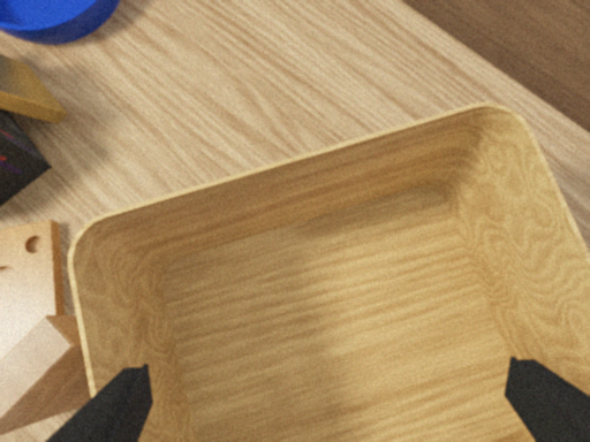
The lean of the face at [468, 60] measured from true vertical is 90°.
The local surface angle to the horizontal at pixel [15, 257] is 0°.
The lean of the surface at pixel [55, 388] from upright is 0°.
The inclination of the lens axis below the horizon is 77°.
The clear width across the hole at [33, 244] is 12 millimetres.
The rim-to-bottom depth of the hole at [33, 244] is 6 millimetres.
